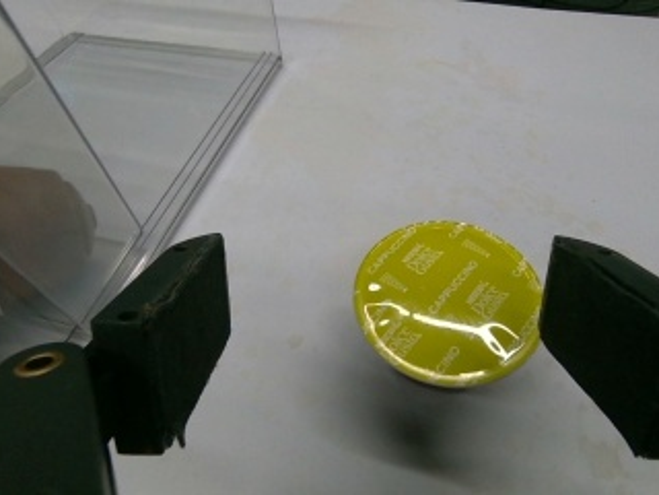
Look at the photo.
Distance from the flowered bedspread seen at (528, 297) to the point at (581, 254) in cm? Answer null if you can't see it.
null
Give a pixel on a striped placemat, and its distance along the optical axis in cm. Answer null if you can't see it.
null
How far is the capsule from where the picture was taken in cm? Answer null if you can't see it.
Approximately 12.6 cm
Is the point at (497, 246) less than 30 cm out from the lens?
Yes
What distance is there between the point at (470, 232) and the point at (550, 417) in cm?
Approximately 6.5 cm
